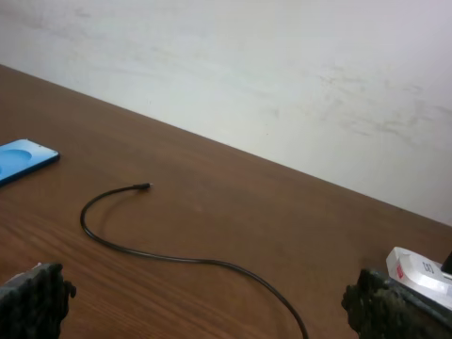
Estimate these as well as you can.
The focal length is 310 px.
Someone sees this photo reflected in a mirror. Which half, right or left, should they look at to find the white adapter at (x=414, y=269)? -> left
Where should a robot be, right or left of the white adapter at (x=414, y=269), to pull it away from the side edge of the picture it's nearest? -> left
